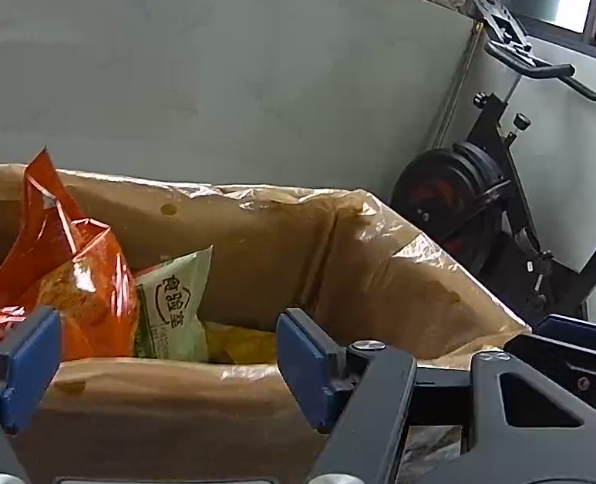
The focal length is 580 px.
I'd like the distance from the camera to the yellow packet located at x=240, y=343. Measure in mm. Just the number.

377

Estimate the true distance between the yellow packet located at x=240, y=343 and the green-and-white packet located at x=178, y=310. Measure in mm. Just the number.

70

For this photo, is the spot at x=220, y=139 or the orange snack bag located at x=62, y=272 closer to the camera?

orange snack bag located at x=62, y=272

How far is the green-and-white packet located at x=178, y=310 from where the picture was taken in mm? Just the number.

319

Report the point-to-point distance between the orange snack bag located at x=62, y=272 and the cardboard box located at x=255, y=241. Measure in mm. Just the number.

189

